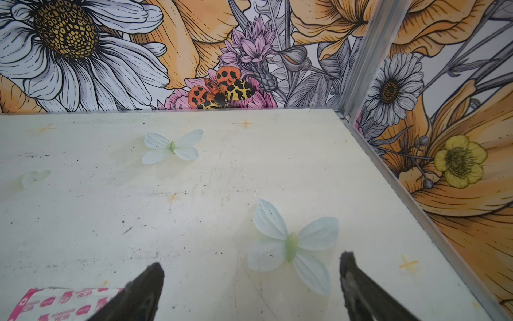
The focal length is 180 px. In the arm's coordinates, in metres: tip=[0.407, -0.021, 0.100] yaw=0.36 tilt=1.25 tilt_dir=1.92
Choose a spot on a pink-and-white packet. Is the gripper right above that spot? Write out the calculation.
Pink-and-white packet: pixel (63, 302)
Spot straight below the gripper: (248, 307)
Offset right in the picture ≈ -0.167 m
Offset up in the picture ≈ 0.006 m
Picture right, in the arm's axes = (cos(yaw), sin(yaw)) = (cos(0.36), sin(0.36)) = (0.936, 0.352)
Picture up, in the arm's axes = (-sin(yaw), cos(yaw)) = (-0.352, 0.936)
Move = offset right * picture right + offset up * picture up = -0.167 * (0.936, 0.352) + 0.006 * (-0.352, 0.936) = (-0.158, -0.053) m
Target = tip + move = (0.407, -0.021) + (-0.158, -0.053) = (0.249, -0.074) m
Distance to move = sqrt((-0.158)^2 + (-0.053)^2) = 0.167 m
Lined up (within 0.02 m)? 0.167 >= 0.02, so no
